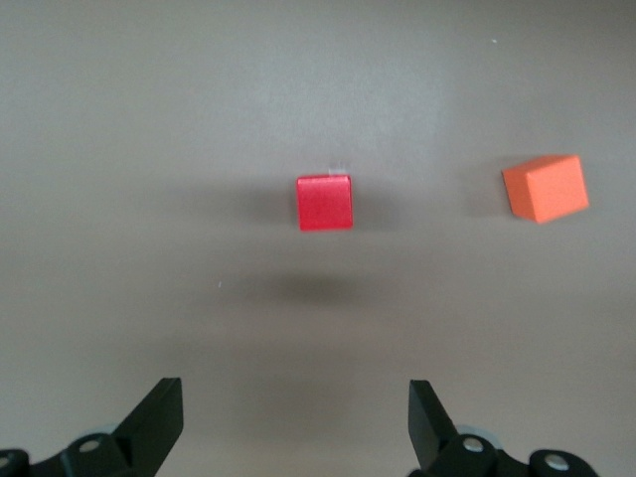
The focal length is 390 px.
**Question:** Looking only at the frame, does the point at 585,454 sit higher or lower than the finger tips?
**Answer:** lower

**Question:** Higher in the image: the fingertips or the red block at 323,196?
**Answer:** the red block at 323,196

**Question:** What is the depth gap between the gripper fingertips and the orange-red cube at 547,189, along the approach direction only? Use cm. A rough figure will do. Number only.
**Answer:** 20

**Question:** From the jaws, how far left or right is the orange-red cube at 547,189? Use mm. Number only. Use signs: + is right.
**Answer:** 219

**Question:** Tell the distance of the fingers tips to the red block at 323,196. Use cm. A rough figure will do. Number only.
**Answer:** 21

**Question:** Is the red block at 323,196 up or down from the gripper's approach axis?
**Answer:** up

